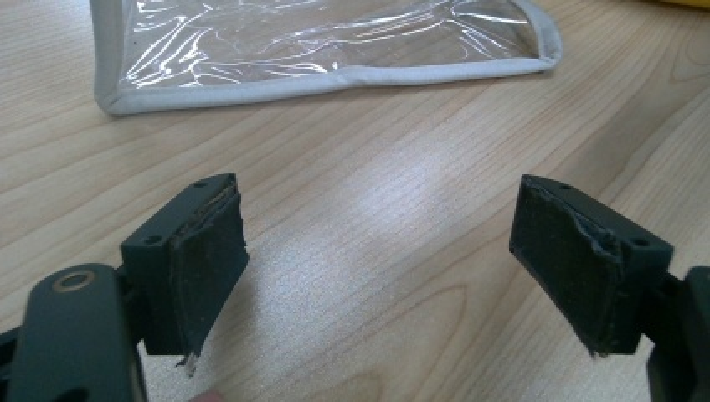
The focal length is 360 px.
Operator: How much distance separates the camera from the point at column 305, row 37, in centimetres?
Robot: 17.5 cm.
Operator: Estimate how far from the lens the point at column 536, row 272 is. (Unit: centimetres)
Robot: 9.3 cm.
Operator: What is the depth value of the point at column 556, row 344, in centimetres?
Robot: 11.4 cm.
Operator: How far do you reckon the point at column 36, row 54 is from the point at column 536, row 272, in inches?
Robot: 8.1 in.
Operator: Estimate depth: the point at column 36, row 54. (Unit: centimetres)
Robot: 15.2 cm.
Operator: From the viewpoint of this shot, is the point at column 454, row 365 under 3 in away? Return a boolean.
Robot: False
